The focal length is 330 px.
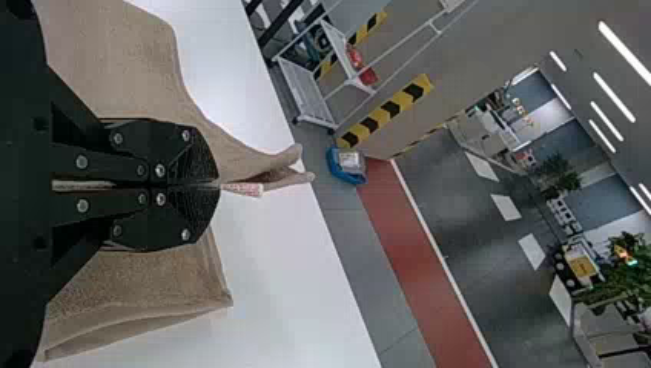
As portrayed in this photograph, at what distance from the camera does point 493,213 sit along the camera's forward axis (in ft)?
18.375

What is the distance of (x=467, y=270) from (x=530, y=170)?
1058.9 cm

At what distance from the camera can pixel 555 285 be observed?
638.2 centimetres

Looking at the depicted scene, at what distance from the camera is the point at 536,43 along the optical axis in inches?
86.34

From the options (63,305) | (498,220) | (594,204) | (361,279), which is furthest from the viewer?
(594,204)

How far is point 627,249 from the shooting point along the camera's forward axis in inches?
309.03

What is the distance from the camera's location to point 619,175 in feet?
36.348

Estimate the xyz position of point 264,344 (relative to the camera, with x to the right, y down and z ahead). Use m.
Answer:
(-0.067, 0.165, 0.339)

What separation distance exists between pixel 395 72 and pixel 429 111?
0.494 meters

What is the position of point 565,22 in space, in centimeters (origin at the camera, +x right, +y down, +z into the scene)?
(149.2, -101.9, 209.5)

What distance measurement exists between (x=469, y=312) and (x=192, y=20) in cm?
298.1

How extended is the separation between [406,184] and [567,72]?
7.820m

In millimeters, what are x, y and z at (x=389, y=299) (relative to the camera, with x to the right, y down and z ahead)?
(354, 709, 2009)

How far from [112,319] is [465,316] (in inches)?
115.70

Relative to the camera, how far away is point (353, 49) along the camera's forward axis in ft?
7.328

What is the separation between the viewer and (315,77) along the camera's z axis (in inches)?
106.29

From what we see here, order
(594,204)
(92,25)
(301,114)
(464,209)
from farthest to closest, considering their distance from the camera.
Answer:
1. (594,204)
2. (464,209)
3. (301,114)
4. (92,25)

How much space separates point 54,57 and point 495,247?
4.996 m

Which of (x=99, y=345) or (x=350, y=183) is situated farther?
(x=350, y=183)

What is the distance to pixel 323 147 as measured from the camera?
2.377m

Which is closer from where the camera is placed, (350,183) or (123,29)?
(123,29)

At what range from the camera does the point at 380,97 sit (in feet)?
7.627

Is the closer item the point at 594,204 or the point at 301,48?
the point at 301,48
